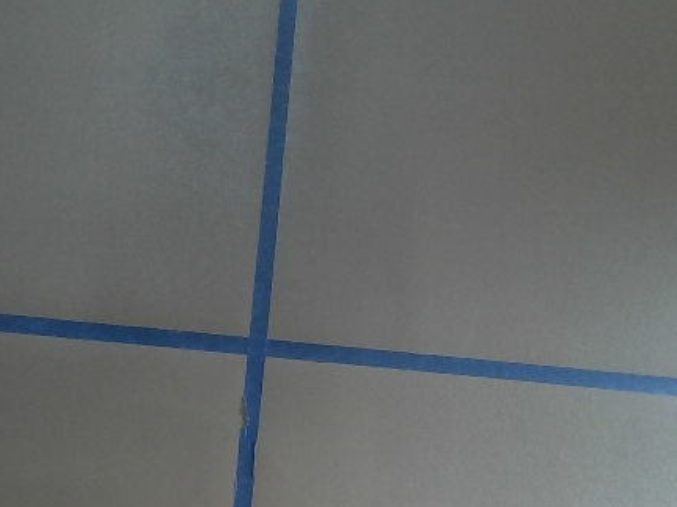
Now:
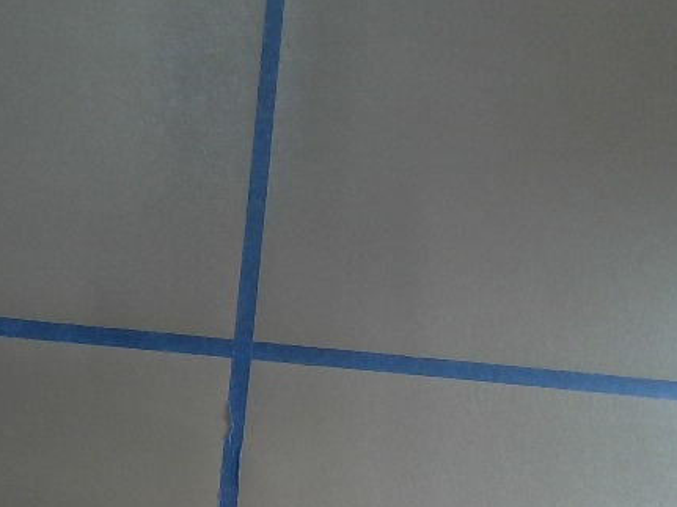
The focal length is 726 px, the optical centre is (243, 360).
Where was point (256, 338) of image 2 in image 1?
[270, 336]
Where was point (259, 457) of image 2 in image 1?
[273, 450]
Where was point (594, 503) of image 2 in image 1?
[594, 493]
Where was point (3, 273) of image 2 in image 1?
[29, 275]
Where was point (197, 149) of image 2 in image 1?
[213, 157]
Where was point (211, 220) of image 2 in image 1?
[226, 224]
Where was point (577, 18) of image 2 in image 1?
[574, 31]
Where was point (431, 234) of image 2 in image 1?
[436, 237]
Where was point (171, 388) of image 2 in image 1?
[189, 384]
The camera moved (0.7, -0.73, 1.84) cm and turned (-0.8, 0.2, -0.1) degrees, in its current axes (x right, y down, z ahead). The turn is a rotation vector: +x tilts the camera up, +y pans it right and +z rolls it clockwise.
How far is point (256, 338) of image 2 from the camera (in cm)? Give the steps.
In image 1: (270, 336)
Lens distortion: small
With the camera's turn undone = (270, 336) rotated by (0.8, -0.2, 0.1) degrees = (268, 326)
Parallax in x = 268 - 256 = 12 px
Pixels from centre = 268 - 243 = 25 px
Depth = (focal length * move right - pixels from centre * move ahead) / parallax = (726 * 0.7 - 25 * 1.84) / 12 = (508.2 - 46) / 12 = 462.2 / 12 = 38.5 cm
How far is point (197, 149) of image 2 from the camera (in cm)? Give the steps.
In image 1: (213, 157)
Lens distortion: small
With the camera's turn undone = (213, 157) rotated by (0.8, -0.2, 0.1) degrees = (211, 146)
Parallax in x = 211 - 197 = 14 px
Pixels from centre = 211 - 243 = -32 px
Depth = (focal length * move right - pixels from centre * move ahead) / parallax = (726 * 0.7 - (-32) * 1.84) / 14 = (508.2 - (-58.88)) / 14 = 567.08 / 14 = 40.5 cm
